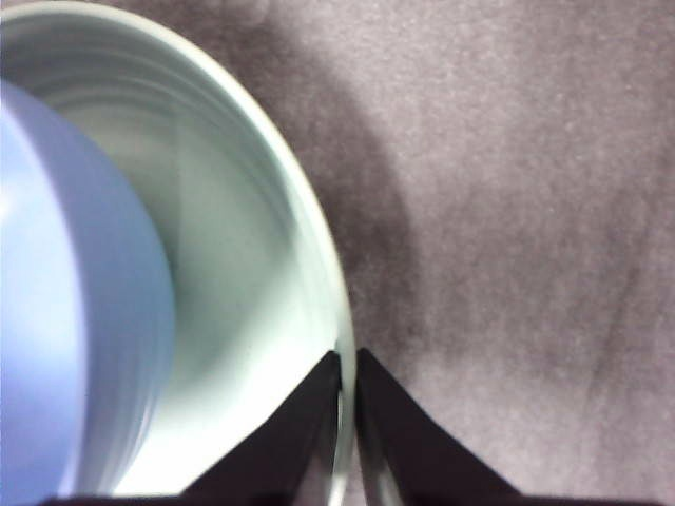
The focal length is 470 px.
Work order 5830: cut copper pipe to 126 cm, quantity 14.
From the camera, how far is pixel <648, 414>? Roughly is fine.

Its depth is about 11 centimetres.

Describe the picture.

Dark gripper tips pinch the rim of a pale green dish with a blue bowl or cup inside it, above a mottled grey-brown surface.

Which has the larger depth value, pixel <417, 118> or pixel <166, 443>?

I'd go with pixel <166, 443>.

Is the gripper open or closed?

The gripper looks closed, with its dark tips meeting at a rim.

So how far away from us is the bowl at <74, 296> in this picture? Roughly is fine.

The depth is 10 centimetres.

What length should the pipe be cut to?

The pipe should be cut to 126 cm.

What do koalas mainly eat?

Eucalyptus leaves

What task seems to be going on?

Gripping a dish by its rim

